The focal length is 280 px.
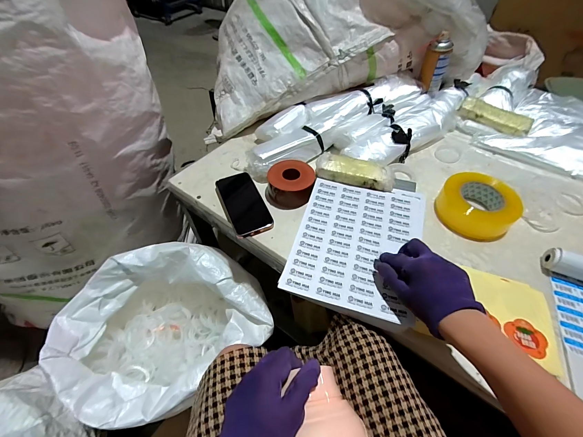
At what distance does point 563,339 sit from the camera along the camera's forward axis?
40.4 centimetres

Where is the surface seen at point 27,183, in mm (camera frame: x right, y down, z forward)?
(-511, -67, 534)

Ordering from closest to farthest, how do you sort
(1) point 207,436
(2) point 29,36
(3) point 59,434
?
(1) point 207,436 → (2) point 29,36 → (3) point 59,434

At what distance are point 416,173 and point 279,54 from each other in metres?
0.473

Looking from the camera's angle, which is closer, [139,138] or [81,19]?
[81,19]

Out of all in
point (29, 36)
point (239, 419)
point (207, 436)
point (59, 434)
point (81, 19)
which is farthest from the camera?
point (59, 434)

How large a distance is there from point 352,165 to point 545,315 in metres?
0.398

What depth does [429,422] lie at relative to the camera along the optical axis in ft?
1.153

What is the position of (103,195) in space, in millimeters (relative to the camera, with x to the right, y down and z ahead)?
(-449, -56, 658)

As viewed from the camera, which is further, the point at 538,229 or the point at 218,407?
the point at 538,229

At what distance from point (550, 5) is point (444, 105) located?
5.139 ft

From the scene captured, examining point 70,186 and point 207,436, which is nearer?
point 207,436

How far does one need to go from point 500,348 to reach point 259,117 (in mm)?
668

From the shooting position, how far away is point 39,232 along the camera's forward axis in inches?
24.24

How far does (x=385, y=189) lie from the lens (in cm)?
55.3

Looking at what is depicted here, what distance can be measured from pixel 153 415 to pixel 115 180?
50.9 cm

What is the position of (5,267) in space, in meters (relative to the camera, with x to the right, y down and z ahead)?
(-0.683, 0.118, 0.659)

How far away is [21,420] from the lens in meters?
0.538

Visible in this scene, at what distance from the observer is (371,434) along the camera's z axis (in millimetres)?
337

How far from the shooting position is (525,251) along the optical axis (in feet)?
1.668

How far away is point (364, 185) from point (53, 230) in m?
0.706

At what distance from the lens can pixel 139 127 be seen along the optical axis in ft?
2.205

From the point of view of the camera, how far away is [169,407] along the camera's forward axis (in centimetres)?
49.8
